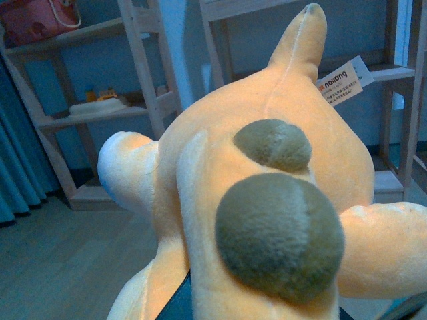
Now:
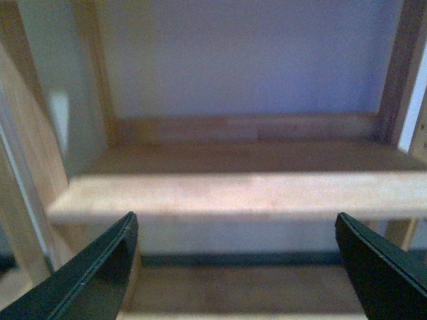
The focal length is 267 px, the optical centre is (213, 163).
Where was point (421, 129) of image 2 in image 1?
out of view
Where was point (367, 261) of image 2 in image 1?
on the gripper
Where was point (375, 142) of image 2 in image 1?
out of view
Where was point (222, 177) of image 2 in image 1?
hidden
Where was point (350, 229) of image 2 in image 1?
on the gripper
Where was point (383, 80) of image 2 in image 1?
out of view
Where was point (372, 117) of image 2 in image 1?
out of view
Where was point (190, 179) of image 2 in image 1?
hidden
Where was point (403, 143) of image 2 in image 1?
out of view
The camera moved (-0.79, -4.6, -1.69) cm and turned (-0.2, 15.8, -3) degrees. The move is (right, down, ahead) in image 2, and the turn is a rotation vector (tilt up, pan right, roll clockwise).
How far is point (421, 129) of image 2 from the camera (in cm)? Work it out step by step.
Match in image 1: out of view, so can't triangulate
Depth ≈ 51.4 cm
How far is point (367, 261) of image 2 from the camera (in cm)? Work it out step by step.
Match in image 1: it moves with the camera, so can't triangulate
Depth ≈ 8.2 cm
